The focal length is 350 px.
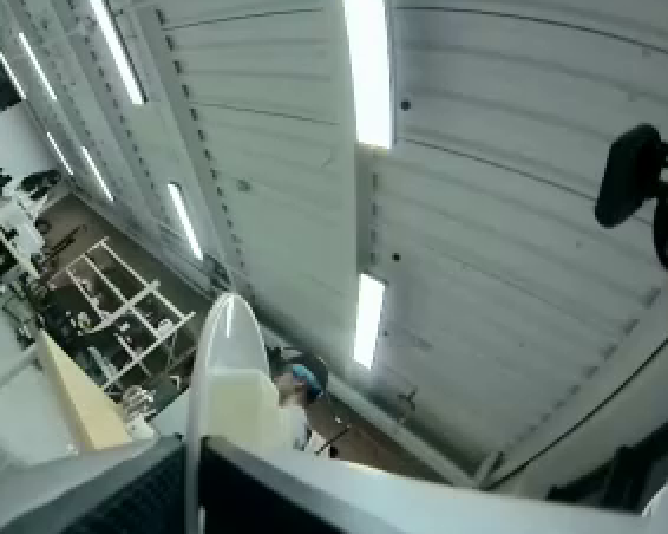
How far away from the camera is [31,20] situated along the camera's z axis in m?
2.597

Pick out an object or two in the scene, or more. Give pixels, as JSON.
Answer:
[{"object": "plate", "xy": [227, 355]}]

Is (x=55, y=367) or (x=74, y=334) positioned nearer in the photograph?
(x=55, y=367)

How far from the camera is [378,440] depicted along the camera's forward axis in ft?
10.713

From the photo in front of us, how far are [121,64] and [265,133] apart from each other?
3.818 ft

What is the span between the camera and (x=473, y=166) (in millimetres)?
1560

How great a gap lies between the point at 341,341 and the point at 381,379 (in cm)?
48.0

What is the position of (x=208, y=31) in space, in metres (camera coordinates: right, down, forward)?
(-0.641, -1.413, 1.809)

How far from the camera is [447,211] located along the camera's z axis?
178.5cm

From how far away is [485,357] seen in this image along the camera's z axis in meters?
2.232

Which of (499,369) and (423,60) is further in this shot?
(499,369)

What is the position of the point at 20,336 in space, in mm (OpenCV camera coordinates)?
(-2761, 672, 2344)

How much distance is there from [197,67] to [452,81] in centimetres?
162.8

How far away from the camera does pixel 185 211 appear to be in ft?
9.790

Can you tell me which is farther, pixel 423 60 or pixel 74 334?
pixel 74 334

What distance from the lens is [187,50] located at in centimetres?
200.9

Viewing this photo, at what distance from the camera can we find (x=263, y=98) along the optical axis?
6.502 ft

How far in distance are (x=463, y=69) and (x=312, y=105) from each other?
80.4 centimetres
